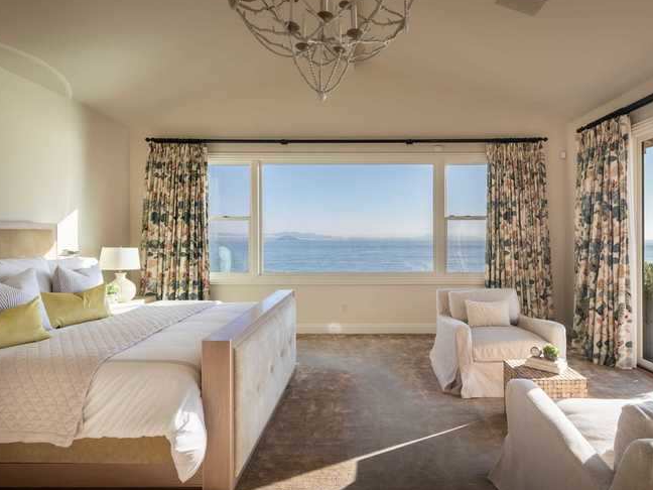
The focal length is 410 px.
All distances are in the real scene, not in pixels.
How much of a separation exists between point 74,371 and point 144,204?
11.9 ft

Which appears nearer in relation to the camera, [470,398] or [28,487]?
[28,487]

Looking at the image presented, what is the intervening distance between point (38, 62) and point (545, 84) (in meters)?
4.74

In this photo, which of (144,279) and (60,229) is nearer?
(60,229)

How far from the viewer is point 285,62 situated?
4.69 meters

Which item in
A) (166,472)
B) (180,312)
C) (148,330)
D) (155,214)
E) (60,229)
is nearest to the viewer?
(166,472)

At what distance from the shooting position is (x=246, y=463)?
2.14 meters

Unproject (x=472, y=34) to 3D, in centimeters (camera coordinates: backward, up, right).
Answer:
(-379, 192, 133)

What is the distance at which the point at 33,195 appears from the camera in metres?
3.58

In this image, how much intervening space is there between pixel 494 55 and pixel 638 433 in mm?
3813

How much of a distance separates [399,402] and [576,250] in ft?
9.36

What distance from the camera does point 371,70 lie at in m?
5.14

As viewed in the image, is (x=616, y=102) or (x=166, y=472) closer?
(x=166, y=472)

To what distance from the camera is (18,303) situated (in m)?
2.30

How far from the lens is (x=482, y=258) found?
5.32 metres

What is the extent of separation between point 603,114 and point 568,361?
8.50 feet

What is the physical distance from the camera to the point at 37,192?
143 inches

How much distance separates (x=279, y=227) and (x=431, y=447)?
3903mm

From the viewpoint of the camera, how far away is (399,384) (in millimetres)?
3389

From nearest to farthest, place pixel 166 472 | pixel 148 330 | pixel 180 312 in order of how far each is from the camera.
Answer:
pixel 166 472 → pixel 148 330 → pixel 180 312

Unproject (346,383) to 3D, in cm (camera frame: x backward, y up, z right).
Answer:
(-341, -116, 16)

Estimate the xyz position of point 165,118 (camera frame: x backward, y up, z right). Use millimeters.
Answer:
(-5201, 1603, -2041)

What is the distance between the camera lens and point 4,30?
2.93 metres
